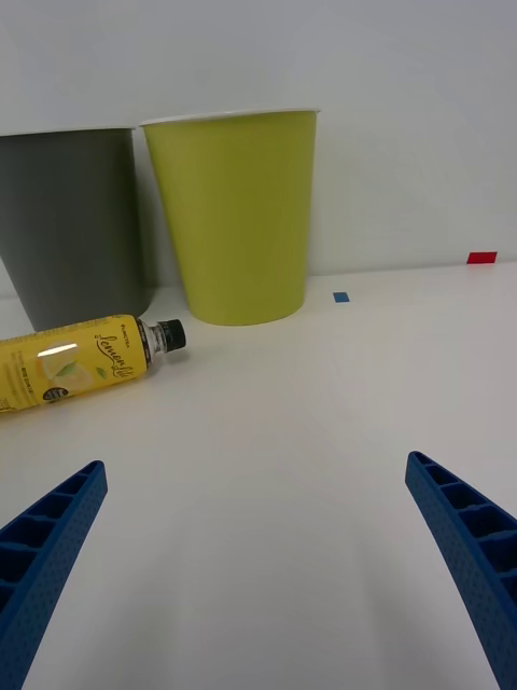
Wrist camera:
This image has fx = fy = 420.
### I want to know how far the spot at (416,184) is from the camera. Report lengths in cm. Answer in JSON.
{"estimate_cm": 61.8}

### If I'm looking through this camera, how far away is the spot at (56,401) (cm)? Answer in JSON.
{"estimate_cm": 39.2}

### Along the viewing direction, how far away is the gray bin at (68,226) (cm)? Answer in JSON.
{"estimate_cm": 46.0}

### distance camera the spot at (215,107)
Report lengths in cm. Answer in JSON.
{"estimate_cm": 56.3}

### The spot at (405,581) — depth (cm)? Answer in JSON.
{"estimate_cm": 21.4}

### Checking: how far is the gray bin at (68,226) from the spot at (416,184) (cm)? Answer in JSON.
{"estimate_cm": 48.0}

